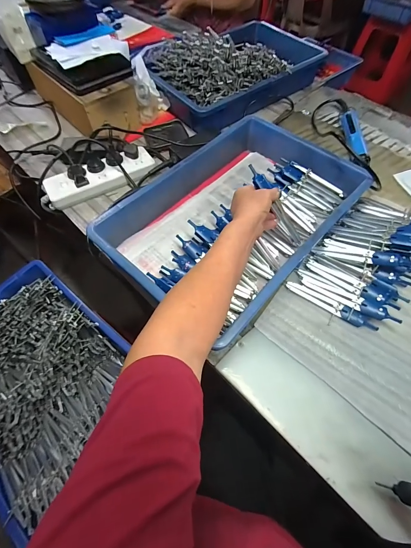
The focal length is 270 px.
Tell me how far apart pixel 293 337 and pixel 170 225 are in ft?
0.990

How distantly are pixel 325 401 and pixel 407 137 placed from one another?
2.236ft

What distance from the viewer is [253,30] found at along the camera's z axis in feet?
2.756

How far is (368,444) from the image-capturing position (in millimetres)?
329

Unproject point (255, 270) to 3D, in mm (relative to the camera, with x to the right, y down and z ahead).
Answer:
(86, -7, 452)

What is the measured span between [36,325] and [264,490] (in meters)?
0.517

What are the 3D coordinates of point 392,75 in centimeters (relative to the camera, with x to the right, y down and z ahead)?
(121.1, -128.3, 171.6)

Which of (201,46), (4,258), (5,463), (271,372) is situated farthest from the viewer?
(4,258)

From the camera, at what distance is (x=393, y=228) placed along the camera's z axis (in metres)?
0.451

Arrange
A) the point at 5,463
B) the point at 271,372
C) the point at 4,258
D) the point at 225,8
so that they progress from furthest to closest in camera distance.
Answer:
the point at 4,258 → the point at 225,8 → the point at 5,463 → the point at 271,372

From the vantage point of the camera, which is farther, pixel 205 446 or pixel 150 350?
pixel 205 446

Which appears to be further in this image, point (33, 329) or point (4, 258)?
point (4, 258)

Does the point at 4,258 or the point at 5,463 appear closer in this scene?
the point at 5,463

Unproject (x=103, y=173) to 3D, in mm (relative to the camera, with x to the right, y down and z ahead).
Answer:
(-217, -214, 565)

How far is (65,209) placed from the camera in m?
0.545

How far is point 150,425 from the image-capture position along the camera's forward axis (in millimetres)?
175

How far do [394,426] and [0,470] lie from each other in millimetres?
593

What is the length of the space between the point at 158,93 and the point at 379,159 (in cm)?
56.9

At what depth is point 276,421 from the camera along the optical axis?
0.343 metres

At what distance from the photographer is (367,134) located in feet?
2.198

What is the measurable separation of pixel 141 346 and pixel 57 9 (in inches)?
30.85

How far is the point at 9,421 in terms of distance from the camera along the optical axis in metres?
0.437

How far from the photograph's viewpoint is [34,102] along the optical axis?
0.793 metres
